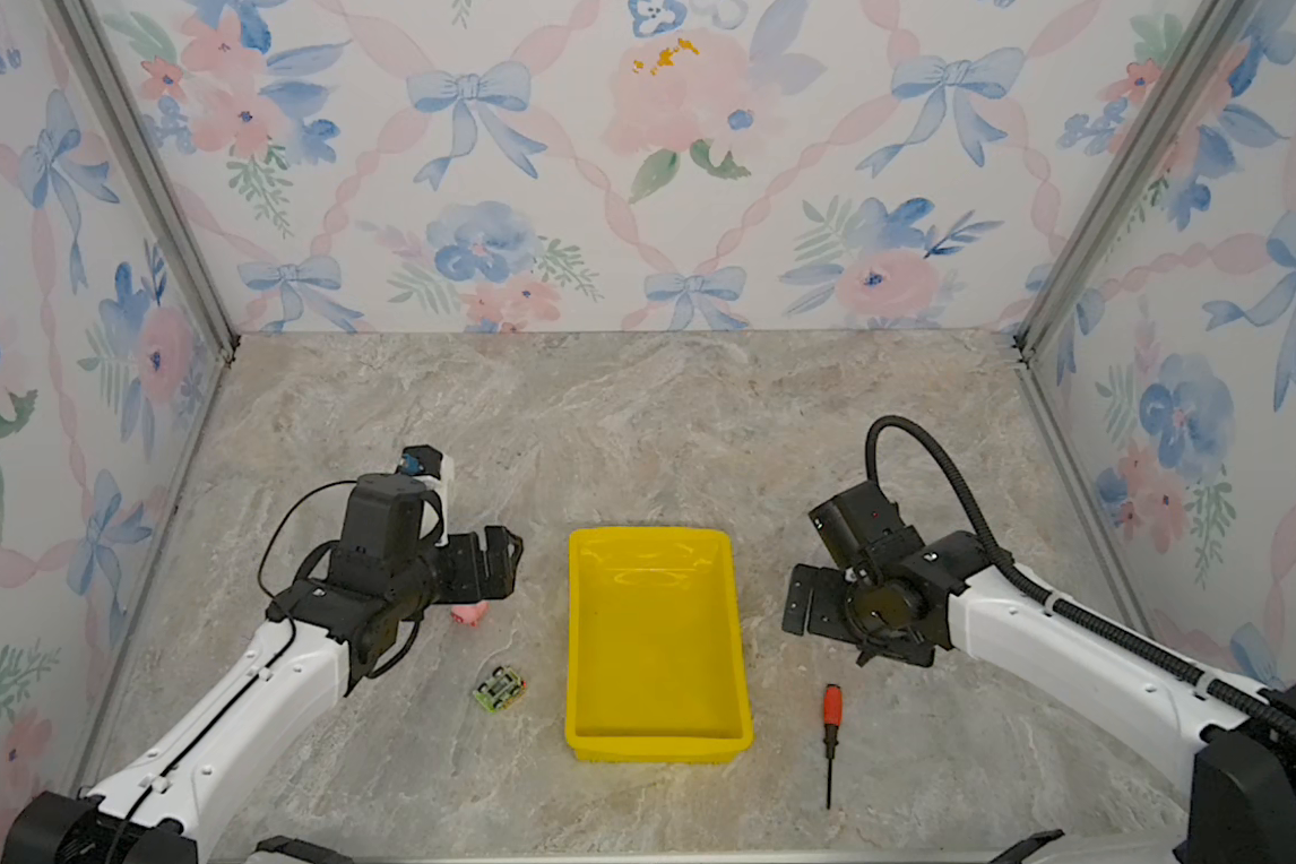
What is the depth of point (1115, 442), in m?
1.078
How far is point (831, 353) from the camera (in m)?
1.213
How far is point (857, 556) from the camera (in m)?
0.687
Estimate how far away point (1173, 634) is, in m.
0.976
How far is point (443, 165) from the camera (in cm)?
104.6
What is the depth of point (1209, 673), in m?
0.468
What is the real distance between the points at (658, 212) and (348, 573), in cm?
65.6
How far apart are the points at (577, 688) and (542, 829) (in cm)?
13.7
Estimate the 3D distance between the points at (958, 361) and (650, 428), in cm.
45.8
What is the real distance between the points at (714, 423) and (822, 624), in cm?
39.7
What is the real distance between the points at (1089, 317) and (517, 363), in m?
0.780
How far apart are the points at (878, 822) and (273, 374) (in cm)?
93.7
